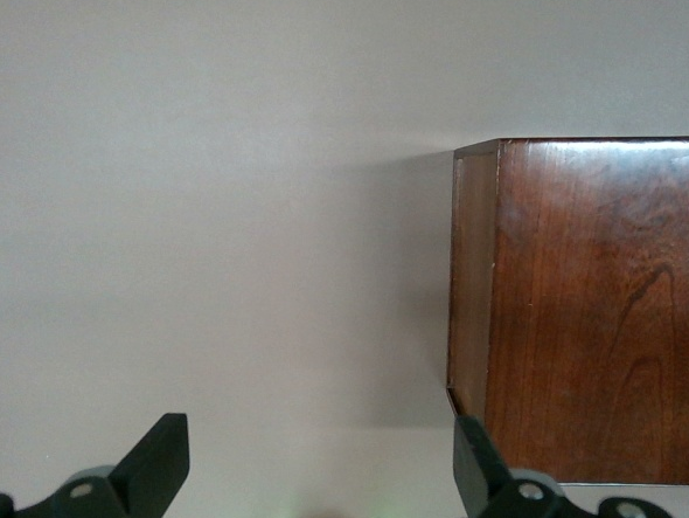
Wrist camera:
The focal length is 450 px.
Q1. Can you measure the box at (x=603, y=310) to the spot at (x=610, y=503), in cm? Just the number.
A1. 36.6

Q2. Tell me if the spot at (x=64, y=16) is farther away than the spot at (x=610, y=503).
A2. yes

Q3. camera to the box at (x=603, y=310) distance pls
Measure in cm. Just the number.
A3. 41.8

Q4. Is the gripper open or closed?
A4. The gripper is open, with its fingers spread apart.

Q5. How far does the spot at (x=55, y=313) lie from the point of view of this shot, in cm? Just the number.
A5. 67.1

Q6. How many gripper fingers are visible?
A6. Two

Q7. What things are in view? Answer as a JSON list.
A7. ["glossy brown wooden box or cabinet", "pale plain wall or surface", "black gripper fingers"]

